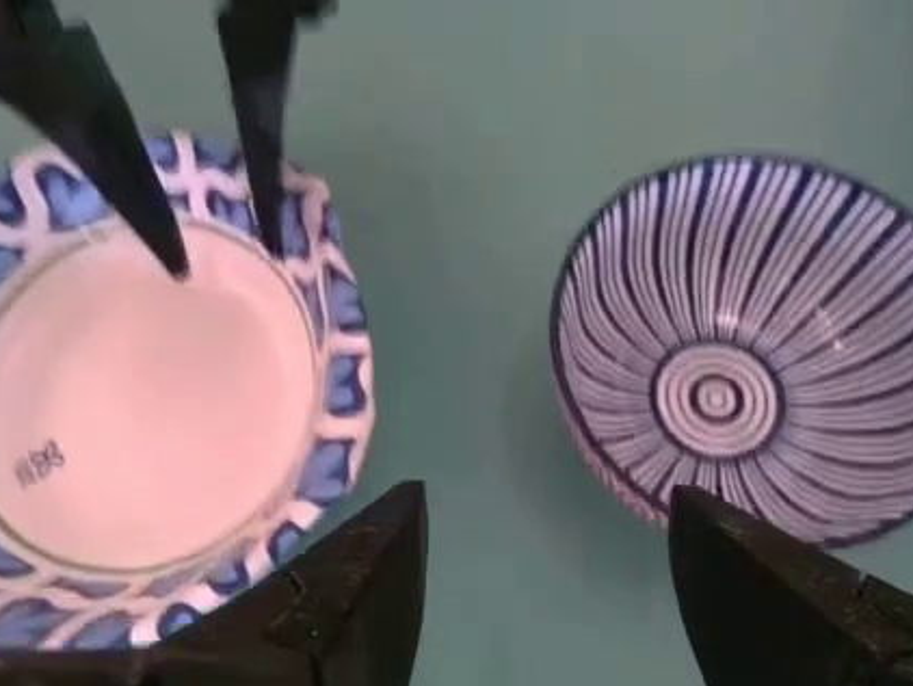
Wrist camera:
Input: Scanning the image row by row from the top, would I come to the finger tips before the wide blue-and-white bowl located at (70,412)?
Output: Nope.
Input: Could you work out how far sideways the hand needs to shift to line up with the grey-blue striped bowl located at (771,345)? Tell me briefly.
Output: Close to 8.7 cm right.
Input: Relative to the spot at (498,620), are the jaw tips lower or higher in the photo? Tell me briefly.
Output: The jaw tips are higher in the photo.
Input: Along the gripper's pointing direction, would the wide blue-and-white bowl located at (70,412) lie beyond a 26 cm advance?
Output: nope
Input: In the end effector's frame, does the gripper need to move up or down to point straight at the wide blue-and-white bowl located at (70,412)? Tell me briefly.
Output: Go down.
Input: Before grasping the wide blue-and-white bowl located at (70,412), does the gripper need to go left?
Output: yep
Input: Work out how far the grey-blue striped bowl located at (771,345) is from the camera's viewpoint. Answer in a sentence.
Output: The grey-blue striped bowl located at (771,345) sits about 24.3 cm away.
